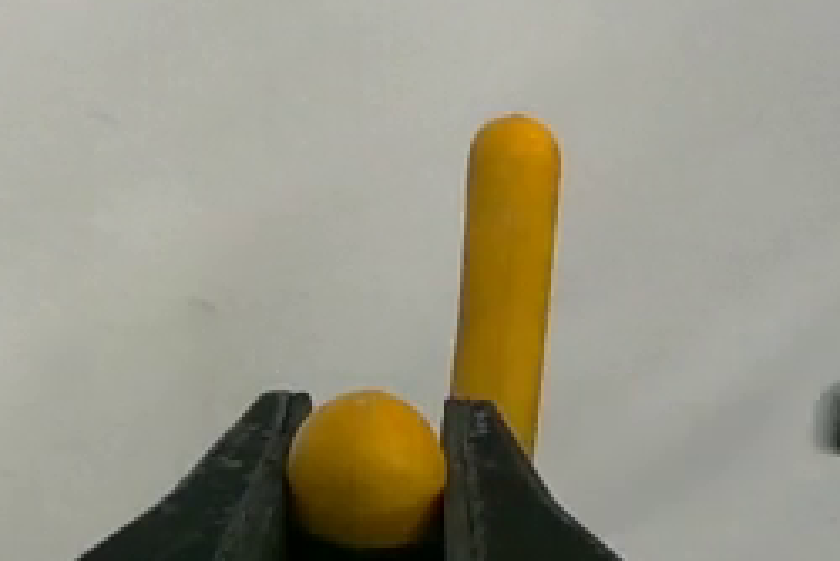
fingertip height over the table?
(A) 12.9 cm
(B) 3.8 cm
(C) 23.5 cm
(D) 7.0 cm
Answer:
C
